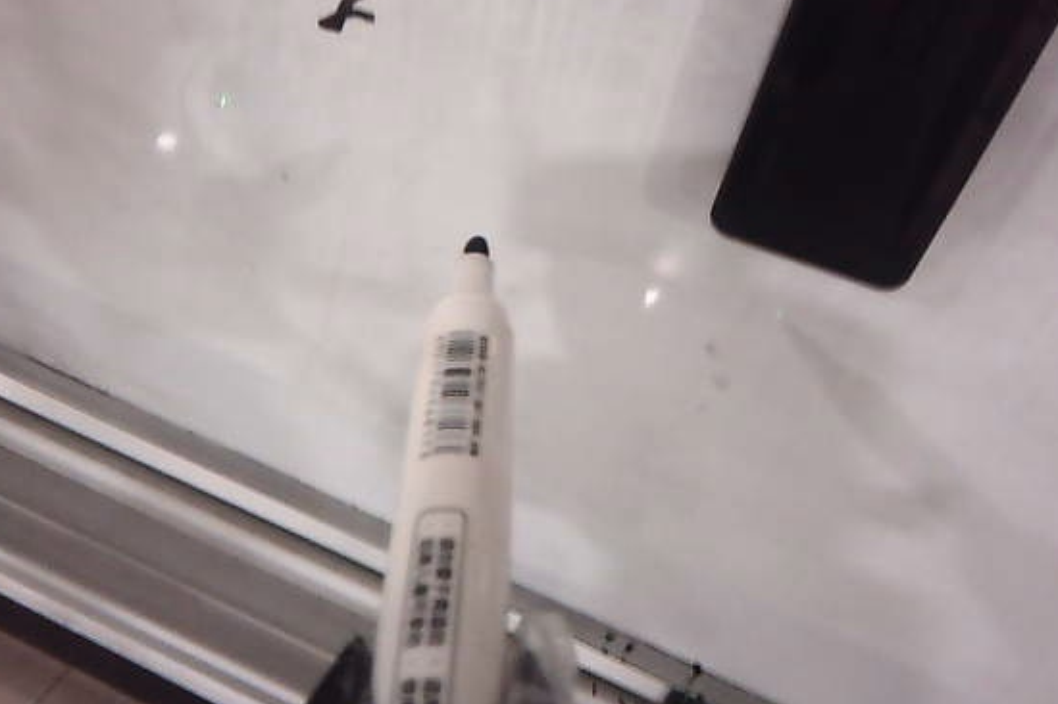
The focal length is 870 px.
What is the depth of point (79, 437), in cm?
41.5
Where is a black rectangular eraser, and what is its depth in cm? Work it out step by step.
Position in the image: (906, 72)
Edges: (788, 6), (1016, 94)
Size in the image = √((1016 - 788)² + (94 - 6)²) = 244 px
True size ≈ 5.0 cm
Depth = focal length × true size / size in the image = 870 × 5.0 / 244 = 17.8 cm
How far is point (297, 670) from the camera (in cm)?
36.0
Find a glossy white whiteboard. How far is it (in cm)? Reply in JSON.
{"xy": [522, 147], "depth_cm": 25.2}
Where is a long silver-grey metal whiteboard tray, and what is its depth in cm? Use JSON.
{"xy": [97, 472], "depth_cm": 40.6}
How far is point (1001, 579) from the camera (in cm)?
28.2
